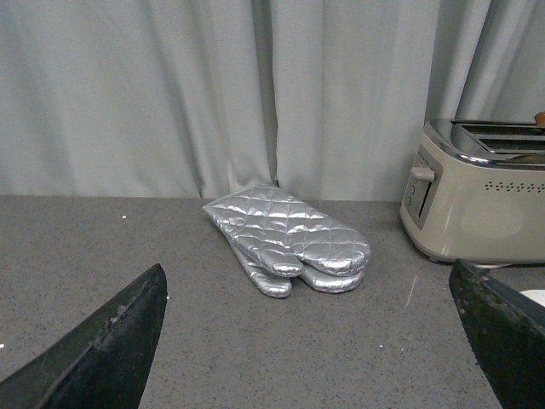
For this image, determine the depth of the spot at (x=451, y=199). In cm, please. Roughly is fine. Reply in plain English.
Maybe 47 cm.

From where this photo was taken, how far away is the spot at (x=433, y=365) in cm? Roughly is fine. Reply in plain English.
About 38 cm.

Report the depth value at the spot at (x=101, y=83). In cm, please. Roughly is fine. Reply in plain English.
Looks like 56 cm.

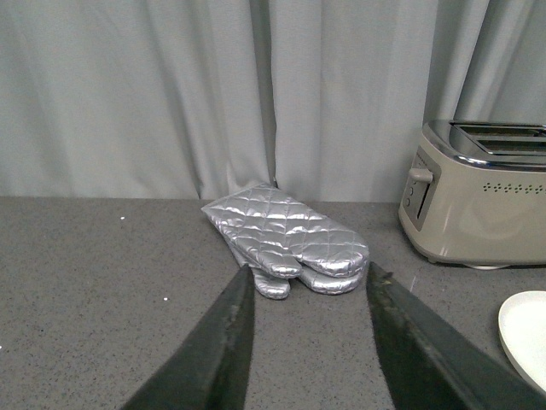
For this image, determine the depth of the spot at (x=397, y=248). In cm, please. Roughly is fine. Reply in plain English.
Maybe 57 cm.

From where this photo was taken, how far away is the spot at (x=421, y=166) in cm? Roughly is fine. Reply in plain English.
About 52 cm.

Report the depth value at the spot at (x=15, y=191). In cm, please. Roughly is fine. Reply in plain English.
Looks like 67 cm.

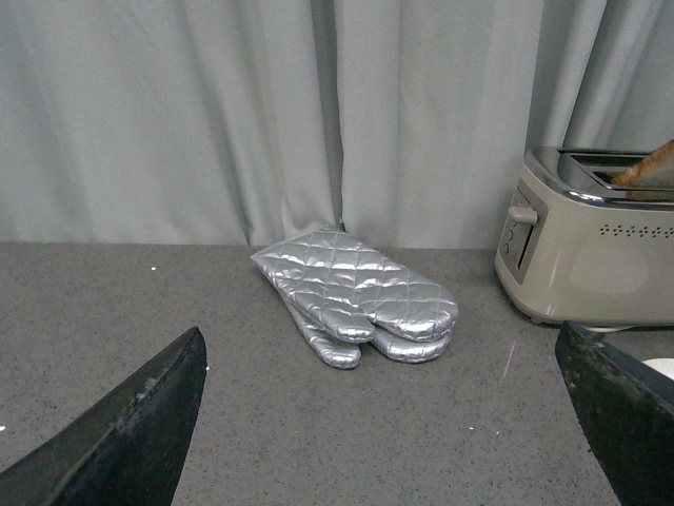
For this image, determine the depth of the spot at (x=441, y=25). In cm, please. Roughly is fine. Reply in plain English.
Maybe 51 cm.

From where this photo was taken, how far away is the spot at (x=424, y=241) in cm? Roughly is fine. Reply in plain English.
About 69 cm.

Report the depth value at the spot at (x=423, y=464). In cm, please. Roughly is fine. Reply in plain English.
Looks like 37 cm.

